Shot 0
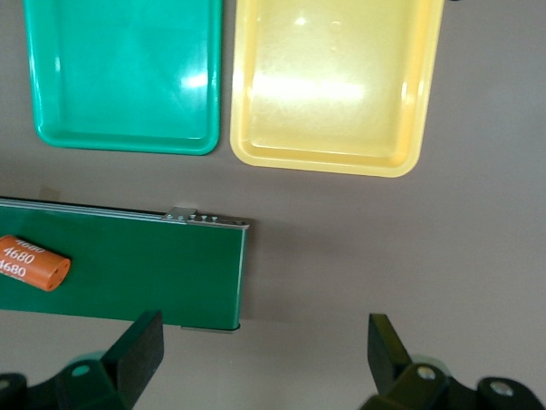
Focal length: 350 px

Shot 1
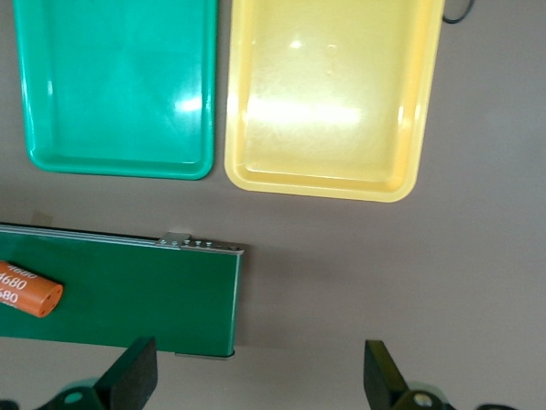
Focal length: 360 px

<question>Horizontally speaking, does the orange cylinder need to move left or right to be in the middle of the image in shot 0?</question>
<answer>Right.</answer>
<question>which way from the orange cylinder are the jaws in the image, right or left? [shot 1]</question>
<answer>Right.</answer>
